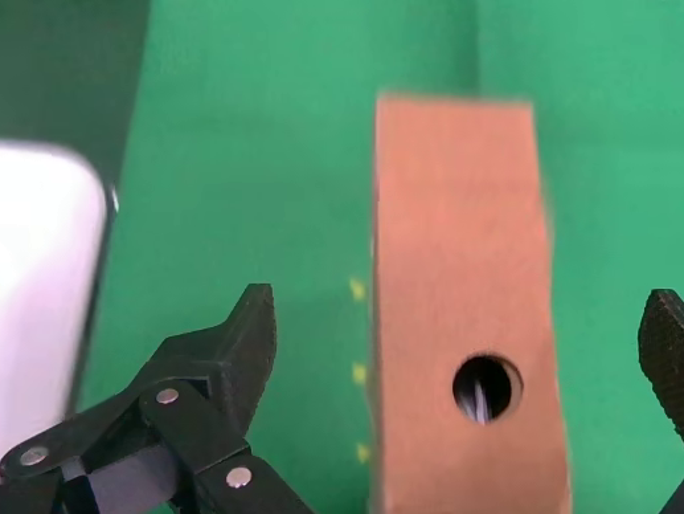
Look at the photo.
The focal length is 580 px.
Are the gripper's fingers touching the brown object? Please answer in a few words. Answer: No, they are apart.
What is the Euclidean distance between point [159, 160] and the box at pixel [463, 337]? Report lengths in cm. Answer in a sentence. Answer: My estimate is 36.1 centimetres.
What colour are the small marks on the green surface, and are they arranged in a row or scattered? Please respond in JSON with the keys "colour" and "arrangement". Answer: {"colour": "yellow", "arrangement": "row"}
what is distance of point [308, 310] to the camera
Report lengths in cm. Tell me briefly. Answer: Maybe 40.8 centimetres.
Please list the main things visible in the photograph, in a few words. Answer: Brown box-like object, black gripper fingers, white rounded object, green surface
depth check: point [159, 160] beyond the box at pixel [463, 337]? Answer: yes
